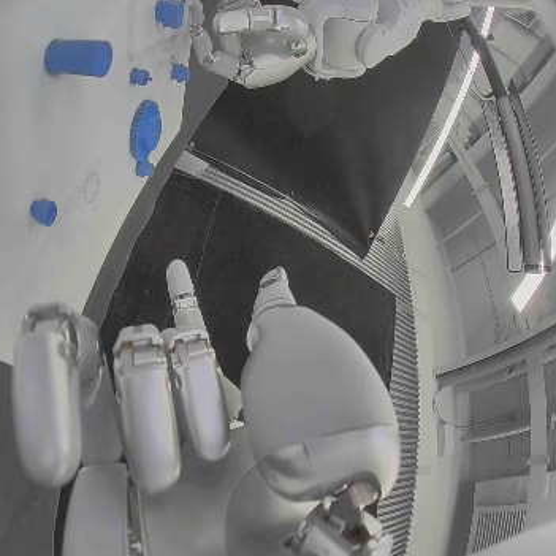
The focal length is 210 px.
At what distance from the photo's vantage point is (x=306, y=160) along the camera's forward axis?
106.9 centimetres

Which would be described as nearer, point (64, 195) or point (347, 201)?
point (64, 195)

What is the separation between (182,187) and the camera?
0.863m

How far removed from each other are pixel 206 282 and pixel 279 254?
0.356m

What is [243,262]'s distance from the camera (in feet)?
2.969

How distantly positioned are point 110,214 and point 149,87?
0.444 feet

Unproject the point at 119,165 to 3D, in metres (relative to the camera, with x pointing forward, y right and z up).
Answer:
(0.189, -0.175, 0.109)

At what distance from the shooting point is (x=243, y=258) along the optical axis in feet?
2.983

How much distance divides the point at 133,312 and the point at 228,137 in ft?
2.609

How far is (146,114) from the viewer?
193 mm

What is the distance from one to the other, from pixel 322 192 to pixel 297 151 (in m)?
0.224

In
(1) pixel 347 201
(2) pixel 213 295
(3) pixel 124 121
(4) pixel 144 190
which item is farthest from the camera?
(1) pixel 347 201

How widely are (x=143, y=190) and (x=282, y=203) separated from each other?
91.0 cm

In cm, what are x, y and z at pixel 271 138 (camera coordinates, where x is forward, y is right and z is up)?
(101.2, -1.9, 56.7)

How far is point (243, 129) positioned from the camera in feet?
3.201

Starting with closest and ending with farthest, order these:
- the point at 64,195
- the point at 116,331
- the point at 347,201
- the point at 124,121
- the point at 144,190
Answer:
1. the point at 64,195
2. the point at 124,121
3. the point at 144,190
4. the point at 116,331
5. the point at 347,201

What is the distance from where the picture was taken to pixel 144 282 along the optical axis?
2.254 ft

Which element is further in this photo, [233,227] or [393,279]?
[393,279]

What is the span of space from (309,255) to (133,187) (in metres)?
0.893

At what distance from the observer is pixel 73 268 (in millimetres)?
147

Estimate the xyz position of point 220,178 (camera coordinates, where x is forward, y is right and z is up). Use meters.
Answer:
(1.006, -0.274, 0.404)

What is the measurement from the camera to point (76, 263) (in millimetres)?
151

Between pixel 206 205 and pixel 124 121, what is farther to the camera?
pixel 206 205
